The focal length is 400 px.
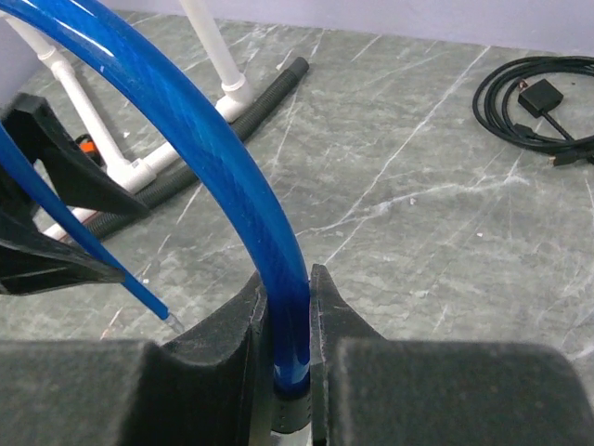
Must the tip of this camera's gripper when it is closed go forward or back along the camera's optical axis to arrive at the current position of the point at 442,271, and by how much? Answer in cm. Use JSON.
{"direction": "forward", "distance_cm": 23.6}

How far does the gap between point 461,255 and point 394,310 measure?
0.283 feet

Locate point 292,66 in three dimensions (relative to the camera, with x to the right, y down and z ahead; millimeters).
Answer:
(-6, -218, 561)

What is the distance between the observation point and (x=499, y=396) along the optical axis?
0.031 meters

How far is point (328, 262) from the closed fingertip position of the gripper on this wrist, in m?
0.276

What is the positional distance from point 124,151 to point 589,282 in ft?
1.939

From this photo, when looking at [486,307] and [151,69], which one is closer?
[151,69]

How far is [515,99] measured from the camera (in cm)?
45.9

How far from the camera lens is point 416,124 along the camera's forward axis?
0.480 meters

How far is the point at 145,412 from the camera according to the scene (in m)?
0.038

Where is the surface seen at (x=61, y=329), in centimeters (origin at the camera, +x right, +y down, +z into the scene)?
(-27.2, 12.3, 47.2)

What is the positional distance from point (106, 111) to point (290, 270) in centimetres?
65.9

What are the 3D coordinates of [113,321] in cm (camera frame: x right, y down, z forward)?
(-20.6, 11.0, 45.9)

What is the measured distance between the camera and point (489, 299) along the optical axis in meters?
0.361

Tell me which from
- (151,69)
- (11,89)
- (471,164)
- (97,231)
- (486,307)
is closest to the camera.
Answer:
(151,69)

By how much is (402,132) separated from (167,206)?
30.8 centimetres

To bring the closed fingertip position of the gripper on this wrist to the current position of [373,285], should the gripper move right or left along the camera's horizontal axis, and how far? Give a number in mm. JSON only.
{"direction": "right", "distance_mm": 77}

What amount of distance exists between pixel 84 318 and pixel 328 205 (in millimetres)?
309

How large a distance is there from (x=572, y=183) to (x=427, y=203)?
5.62 inches

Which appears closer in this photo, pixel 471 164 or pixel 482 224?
pixel 482 224

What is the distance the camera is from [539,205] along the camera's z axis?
39.1 centimetres

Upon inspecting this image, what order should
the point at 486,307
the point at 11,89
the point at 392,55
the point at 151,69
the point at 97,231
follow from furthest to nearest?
the point at 11,89
the point at 392,55
the point at 97,231
the point at 486,307
the point at 151,69

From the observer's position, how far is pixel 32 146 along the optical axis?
30.0 cm

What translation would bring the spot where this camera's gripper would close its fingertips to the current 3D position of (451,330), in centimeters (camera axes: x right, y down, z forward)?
(14.0, 7.9, 20.8)

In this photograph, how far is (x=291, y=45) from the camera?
0.616m

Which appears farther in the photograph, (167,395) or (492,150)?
(492,150)

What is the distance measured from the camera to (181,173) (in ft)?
1.707
